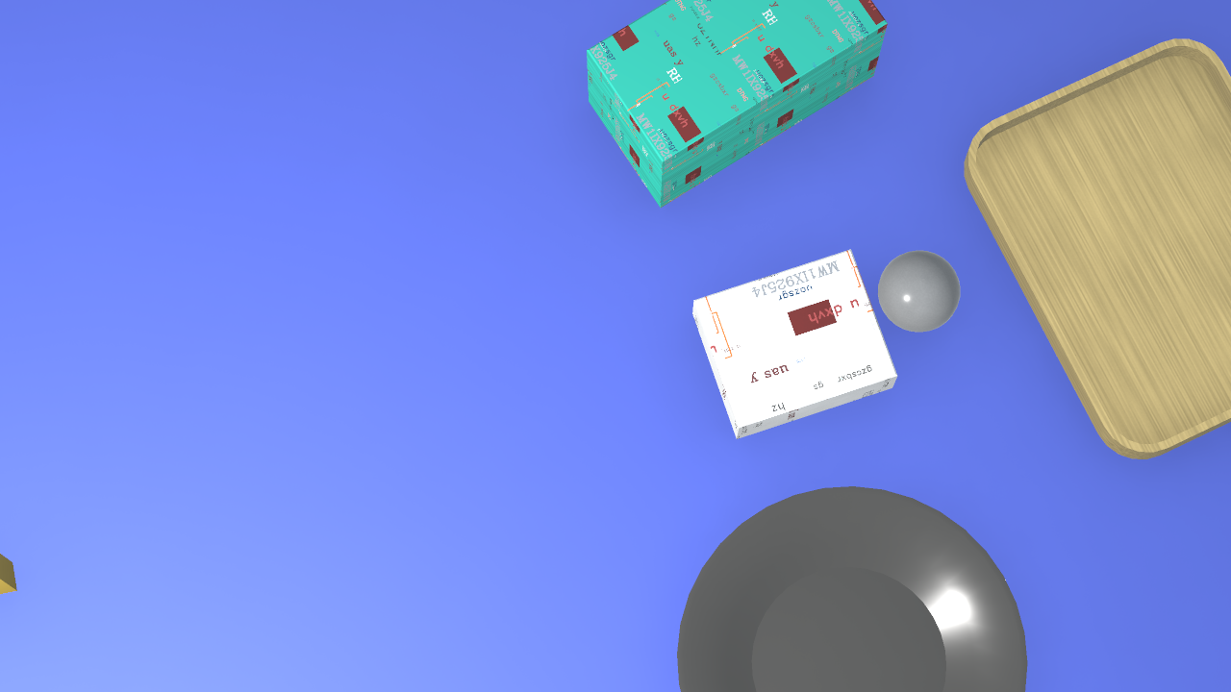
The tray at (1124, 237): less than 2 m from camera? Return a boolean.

true

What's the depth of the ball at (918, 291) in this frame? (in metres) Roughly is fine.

1.3 m

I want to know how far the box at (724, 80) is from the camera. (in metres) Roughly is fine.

1.3 m

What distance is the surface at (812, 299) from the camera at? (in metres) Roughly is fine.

1.3 m

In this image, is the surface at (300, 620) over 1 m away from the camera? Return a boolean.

true

